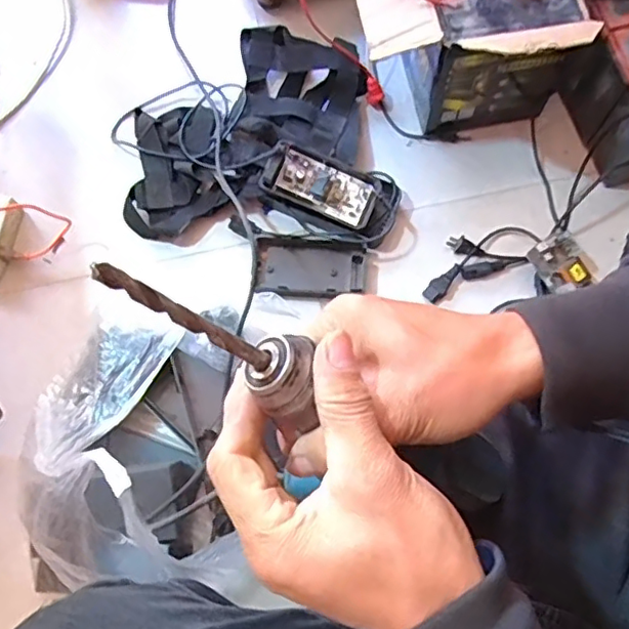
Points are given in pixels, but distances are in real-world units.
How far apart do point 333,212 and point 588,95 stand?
41.6 centimetres

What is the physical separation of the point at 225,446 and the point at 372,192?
2.181ft

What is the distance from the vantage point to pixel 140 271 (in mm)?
908

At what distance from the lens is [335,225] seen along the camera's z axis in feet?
2.92

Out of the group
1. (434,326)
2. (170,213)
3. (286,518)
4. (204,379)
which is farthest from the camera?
(170,213)

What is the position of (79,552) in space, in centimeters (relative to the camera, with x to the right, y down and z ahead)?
(-22.6, 22.9, 58.6)

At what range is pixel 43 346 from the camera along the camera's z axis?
0.87m

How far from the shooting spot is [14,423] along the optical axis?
859 millimetres

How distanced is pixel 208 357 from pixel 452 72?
19.72 inches

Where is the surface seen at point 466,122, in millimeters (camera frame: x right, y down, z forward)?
(234, -295, 936)

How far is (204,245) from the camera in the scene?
36.04 inches

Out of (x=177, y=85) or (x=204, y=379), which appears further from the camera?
(x=177, y=85)

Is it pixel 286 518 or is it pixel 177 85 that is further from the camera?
pixel 177 85

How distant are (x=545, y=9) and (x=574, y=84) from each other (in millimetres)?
202

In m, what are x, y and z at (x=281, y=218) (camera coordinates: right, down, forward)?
(-0.050, -0.145, 0.924)

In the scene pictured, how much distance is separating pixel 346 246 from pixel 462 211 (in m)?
0.19

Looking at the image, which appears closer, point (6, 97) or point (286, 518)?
point (286, 518)

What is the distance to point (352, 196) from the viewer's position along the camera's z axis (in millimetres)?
892

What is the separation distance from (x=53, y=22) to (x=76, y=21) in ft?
0.12

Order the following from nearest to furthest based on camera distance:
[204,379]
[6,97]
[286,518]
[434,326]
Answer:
[286,518], [434,326], [204,379], [6,97]

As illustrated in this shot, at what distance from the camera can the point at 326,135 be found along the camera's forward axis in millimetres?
918

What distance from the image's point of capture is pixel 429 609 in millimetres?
237

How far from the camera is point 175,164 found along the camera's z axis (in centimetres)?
90.1
